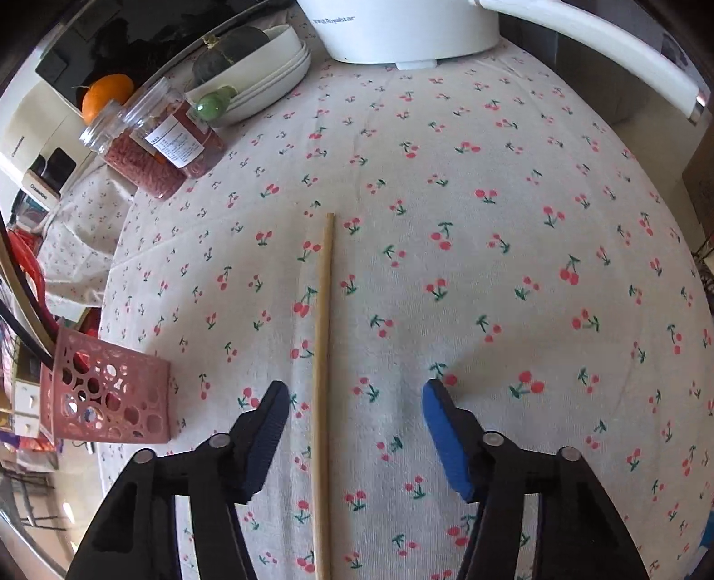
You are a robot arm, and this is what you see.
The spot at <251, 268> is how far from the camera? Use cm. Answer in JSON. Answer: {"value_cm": 18.1}
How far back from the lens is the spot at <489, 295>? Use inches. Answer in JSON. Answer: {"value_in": 5.0}
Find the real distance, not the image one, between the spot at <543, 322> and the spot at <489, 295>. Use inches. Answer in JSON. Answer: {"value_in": 1.2}
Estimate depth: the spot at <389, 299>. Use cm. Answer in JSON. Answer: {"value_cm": 14.3}
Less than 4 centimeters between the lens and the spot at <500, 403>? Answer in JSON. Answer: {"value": false}
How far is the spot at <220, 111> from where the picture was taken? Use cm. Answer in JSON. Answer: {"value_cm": 20.1}
